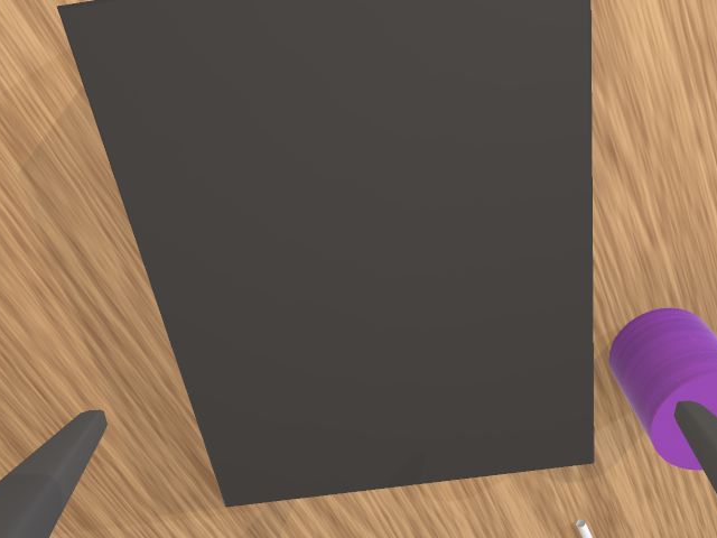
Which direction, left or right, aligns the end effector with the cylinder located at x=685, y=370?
right
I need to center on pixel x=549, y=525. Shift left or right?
right
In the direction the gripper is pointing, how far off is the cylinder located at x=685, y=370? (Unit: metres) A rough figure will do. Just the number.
0.08
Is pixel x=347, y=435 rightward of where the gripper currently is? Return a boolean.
false
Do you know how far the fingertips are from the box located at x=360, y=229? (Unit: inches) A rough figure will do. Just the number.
2
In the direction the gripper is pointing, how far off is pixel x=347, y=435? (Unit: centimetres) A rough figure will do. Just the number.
6
